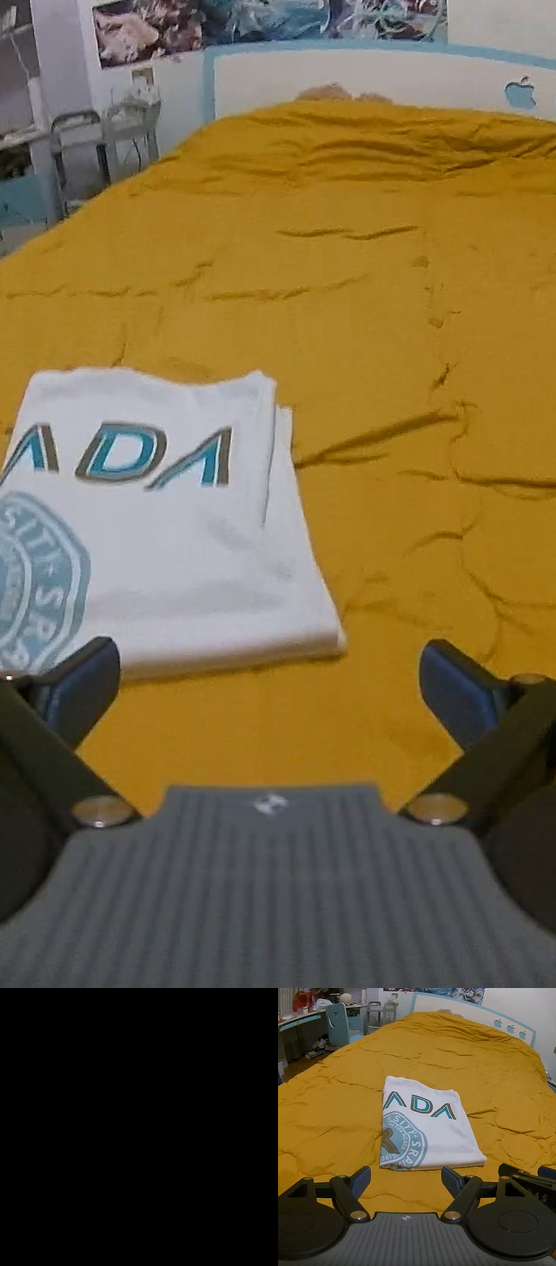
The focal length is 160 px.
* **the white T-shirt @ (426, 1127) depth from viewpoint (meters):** 0.439
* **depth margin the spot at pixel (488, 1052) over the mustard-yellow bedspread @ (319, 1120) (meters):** 0.876
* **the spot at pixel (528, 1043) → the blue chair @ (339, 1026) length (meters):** 2.194
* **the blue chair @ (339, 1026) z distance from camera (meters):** 1.037
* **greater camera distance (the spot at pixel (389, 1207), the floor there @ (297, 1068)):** floor there @ (297, 1068)
